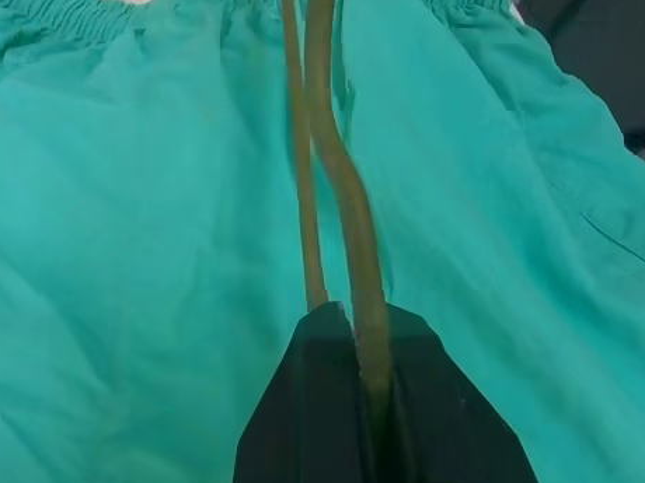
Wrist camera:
Need to know the nearer one: point (56, 144) or point (114, 402). point (114, 402)
Which is further off, point (212, 77) or point (138, 283)? point (212, 77)
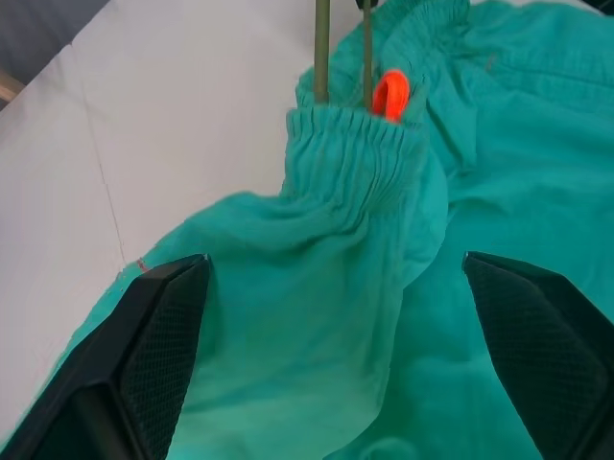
Need to know the nearer one: point (120, 168) or point (324, 111). point (324, 111)
Which is further off, point (484, 148) or point (348, 150)? point (484, 148)
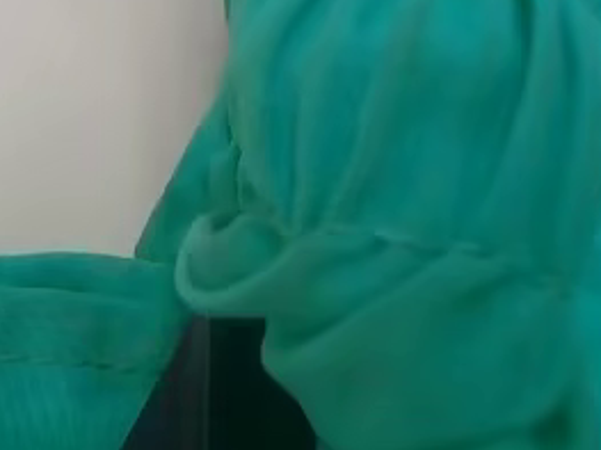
Need to know the nearer one: point (101, 60) or point (270, 108). point (270, 108)
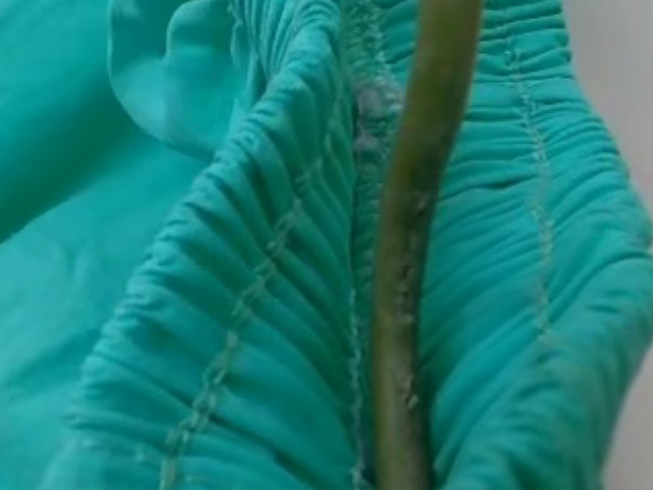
Need to know the nearer one: point (647, 478) or point (606, 303). point (606, 303)
